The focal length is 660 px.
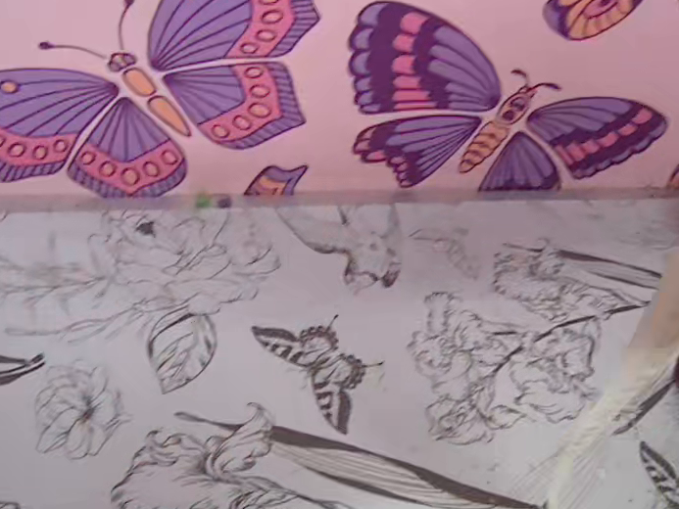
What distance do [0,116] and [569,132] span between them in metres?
0.509

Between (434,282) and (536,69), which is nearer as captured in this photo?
(434,282)

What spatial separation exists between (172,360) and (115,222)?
0.424ft

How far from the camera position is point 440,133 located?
620mm

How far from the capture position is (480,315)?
0.536 meters

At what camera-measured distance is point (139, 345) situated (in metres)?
0.433

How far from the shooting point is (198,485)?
378 mm

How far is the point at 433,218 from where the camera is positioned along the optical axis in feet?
1.985

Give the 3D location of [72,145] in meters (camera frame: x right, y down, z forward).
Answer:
(-0.207, -0.077, 0.507)

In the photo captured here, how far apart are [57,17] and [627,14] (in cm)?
46.4

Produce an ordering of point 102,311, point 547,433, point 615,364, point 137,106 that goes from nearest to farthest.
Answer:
1. point 102,311
2. point 547,433
3. point 137,106
4. point 615,364

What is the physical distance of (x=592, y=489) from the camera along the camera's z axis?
1.475ft

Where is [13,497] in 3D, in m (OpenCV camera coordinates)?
(-0.180, 0.126, 0.344)

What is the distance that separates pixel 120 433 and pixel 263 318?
0.429ft

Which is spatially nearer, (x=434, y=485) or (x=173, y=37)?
(x=434, y=485)

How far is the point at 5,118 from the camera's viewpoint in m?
0.475

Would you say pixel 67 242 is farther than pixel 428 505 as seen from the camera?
Yes

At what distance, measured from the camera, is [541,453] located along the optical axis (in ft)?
1.505

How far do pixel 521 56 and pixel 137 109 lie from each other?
0.326m

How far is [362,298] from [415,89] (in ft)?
0.590

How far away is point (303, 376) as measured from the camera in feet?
1.479

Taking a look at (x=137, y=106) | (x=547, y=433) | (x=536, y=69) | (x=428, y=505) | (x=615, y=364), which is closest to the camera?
(x=428, y=505)

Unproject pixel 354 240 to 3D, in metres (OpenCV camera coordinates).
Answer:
(0.009, -0.009, 0.558)
